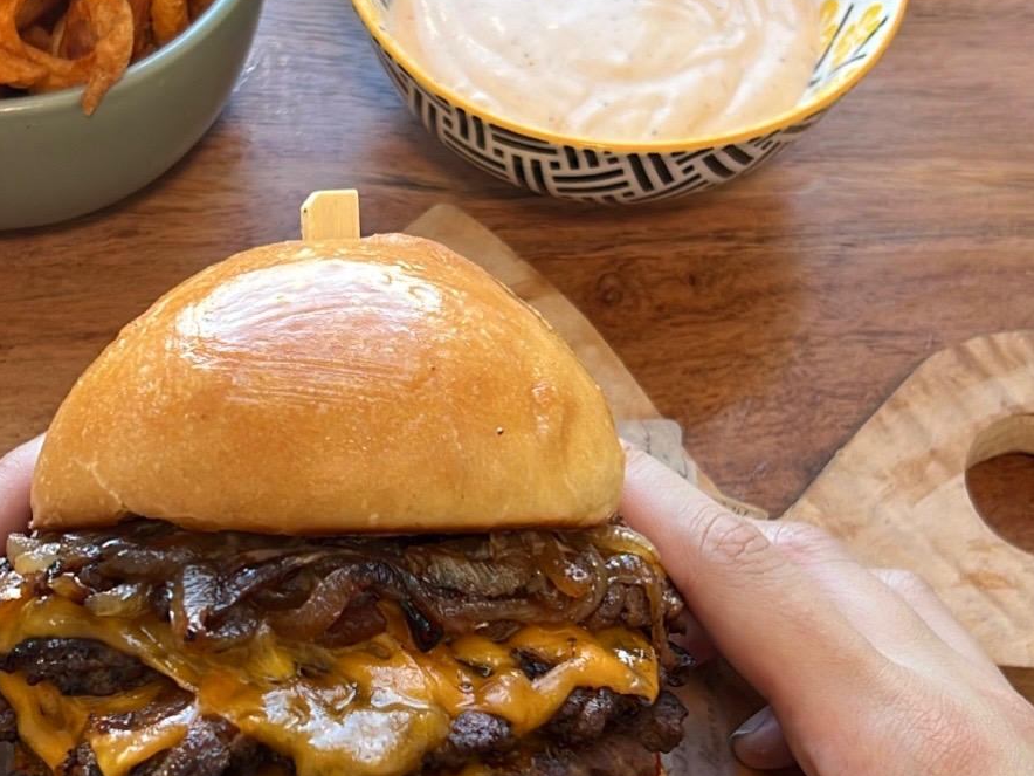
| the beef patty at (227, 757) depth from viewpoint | 13.3 inches |
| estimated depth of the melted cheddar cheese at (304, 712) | 13.4 inches |
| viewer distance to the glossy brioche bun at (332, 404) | 13.6 inches |
